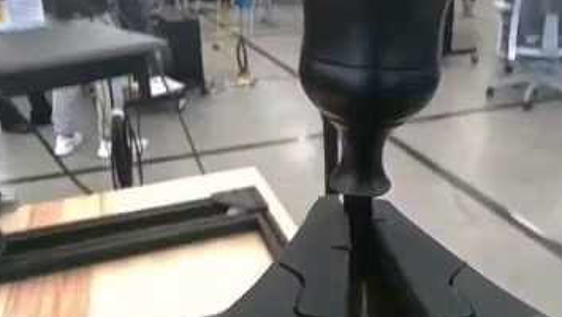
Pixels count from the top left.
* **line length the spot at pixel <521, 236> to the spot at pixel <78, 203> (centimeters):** 191
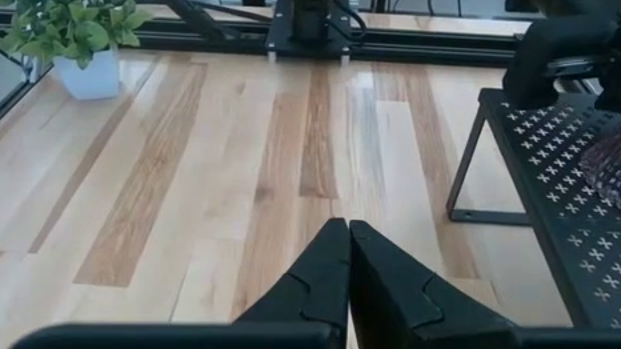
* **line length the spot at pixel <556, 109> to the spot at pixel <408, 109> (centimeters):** 24
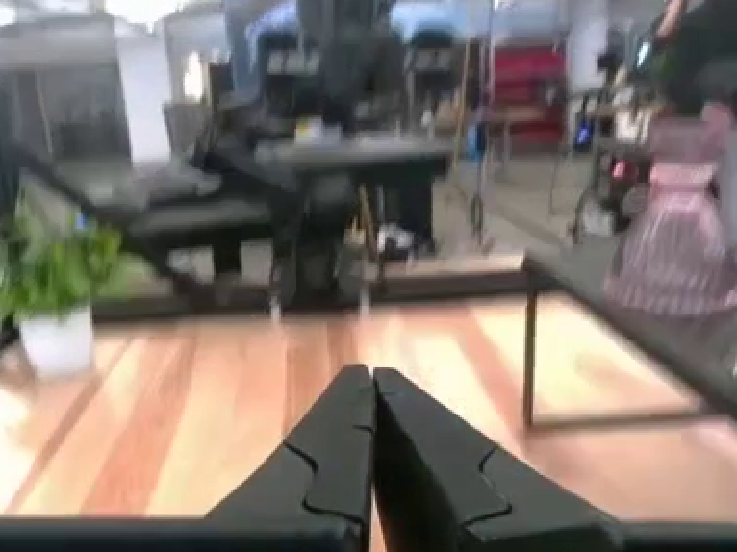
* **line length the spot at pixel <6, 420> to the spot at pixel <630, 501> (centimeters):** 49
